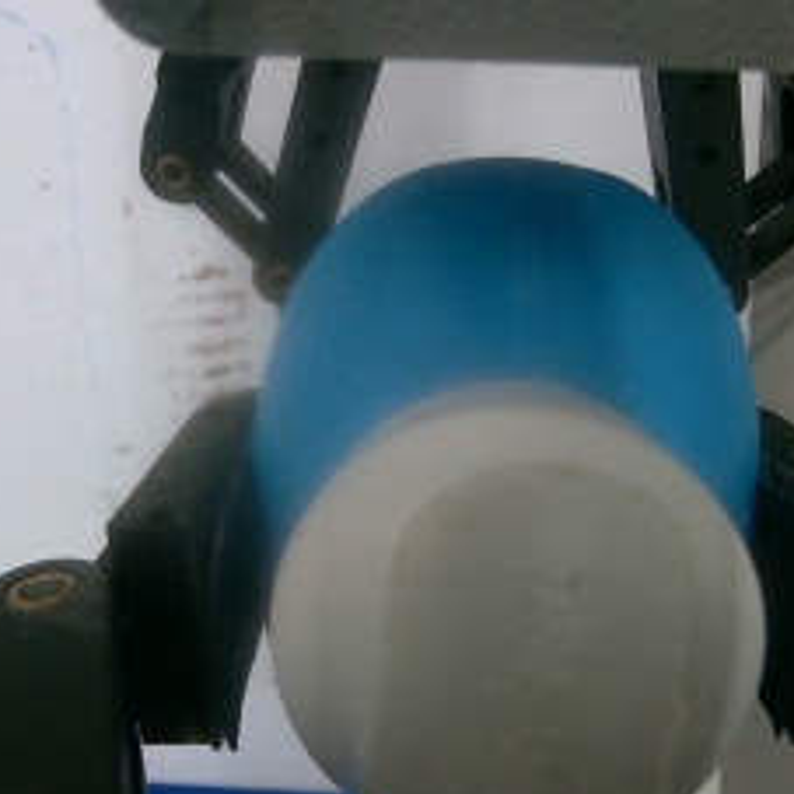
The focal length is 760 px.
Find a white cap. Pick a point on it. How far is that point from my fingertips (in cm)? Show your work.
Where the fingertips would meet: at (475, 464), depth: about 11.2 cm
White cap: at (522, 638), depth: about 6.1 cm
Ahead = object depth - fingertip depth = 6.1 - 11.2 = -5.1 cm
Right of the fingertips: about -0.1 cm
Down from the fingertips: about 1.1 cm
Total distance = sqrt(ahead^2 + right^2 + down^2) = sqrt((-5.1)^2 + (-0.1)^2 + 1.1^2) = 5.2 cm
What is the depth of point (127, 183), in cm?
34.0
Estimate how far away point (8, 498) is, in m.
0.373
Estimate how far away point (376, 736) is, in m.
0.065
